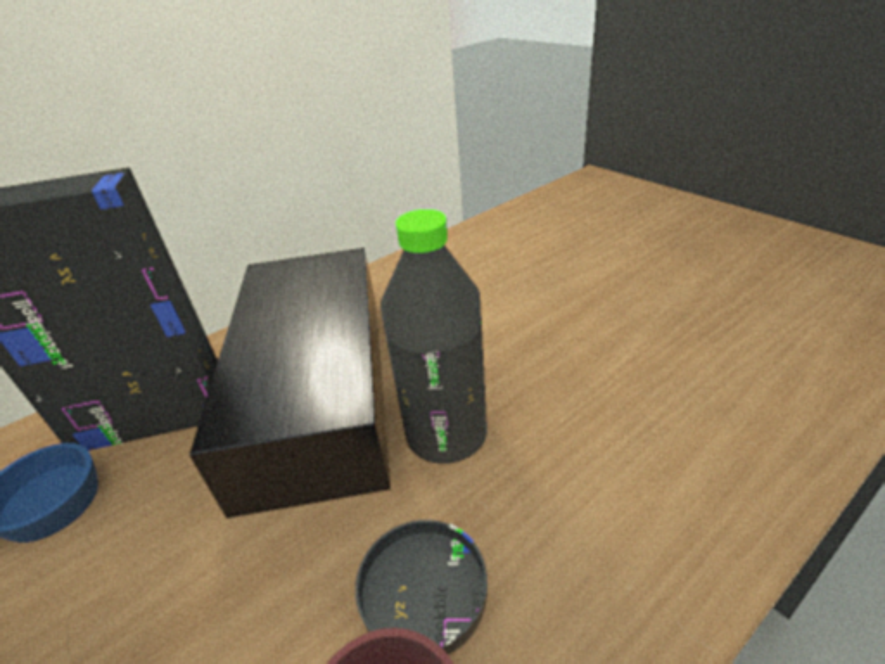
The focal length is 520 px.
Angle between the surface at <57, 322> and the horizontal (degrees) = 90
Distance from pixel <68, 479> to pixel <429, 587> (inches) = 11.6
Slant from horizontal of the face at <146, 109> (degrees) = 90
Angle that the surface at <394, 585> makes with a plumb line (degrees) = 90
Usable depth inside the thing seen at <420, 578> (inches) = 0.5
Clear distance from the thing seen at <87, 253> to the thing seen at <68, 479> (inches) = 0.4
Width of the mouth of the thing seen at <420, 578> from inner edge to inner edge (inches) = 2.9
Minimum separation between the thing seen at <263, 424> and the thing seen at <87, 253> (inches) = 0.7
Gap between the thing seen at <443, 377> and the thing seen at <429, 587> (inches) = 2.2
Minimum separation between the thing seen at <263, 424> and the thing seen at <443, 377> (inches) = 0.6
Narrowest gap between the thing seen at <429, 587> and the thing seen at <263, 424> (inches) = 1.5
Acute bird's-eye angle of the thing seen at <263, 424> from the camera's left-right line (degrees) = 82
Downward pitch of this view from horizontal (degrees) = 37
